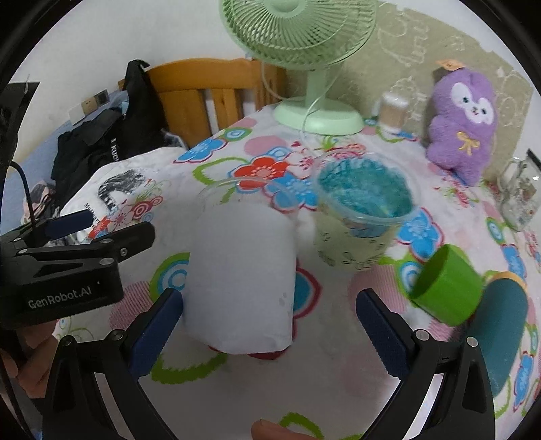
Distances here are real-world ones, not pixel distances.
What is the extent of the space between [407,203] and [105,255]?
7.17 inches

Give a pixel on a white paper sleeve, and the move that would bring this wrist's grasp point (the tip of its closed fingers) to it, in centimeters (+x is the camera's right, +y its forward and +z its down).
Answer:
[241,274], offset (-1.4, -3.3, -1.6)

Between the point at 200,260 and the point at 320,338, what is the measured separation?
9.5cm

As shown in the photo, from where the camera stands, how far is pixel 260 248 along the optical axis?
0.338 feet

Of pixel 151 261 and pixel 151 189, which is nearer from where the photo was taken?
pixel 151 261

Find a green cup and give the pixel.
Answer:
[446,287]

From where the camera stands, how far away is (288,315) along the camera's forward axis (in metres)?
0.100

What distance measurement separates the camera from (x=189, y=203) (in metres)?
0.215

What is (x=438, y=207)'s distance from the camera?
20.1cm

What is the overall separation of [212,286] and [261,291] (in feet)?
0.078

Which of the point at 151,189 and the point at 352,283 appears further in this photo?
the point at 151,189

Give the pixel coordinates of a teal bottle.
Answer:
(500, 328)

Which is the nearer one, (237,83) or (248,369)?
(248,369)

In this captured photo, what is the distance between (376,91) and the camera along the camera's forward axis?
1.041 ft

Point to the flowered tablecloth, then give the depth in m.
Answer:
(338, 365), 0.114 m

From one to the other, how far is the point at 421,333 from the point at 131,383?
0.354 feet

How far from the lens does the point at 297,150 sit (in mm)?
272

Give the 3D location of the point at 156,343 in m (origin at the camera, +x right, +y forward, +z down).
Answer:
(-0.050, 0.073, 0.050)

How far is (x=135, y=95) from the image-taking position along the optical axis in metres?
0.492

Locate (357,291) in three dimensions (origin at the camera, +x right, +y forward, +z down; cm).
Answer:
(6.9, 14.7, 4.7)

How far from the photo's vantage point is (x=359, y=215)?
104 millimetres
